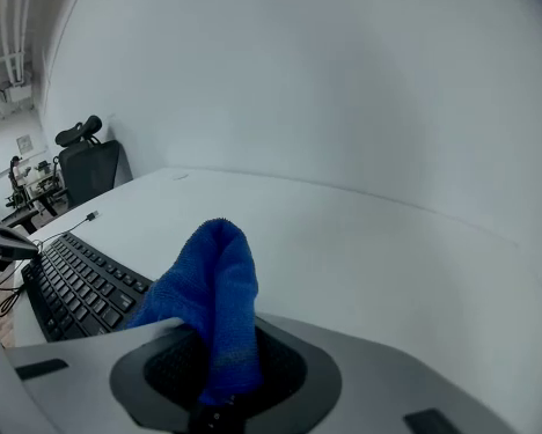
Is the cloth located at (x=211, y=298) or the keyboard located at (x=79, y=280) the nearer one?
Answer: the cloth
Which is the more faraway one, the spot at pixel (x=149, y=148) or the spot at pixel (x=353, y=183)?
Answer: the spot at pixel (x=149, y=148)
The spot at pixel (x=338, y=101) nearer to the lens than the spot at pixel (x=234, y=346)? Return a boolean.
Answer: false
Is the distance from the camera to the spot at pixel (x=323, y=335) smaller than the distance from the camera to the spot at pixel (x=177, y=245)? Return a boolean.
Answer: true
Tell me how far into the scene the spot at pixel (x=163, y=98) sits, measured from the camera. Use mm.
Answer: 487 mm
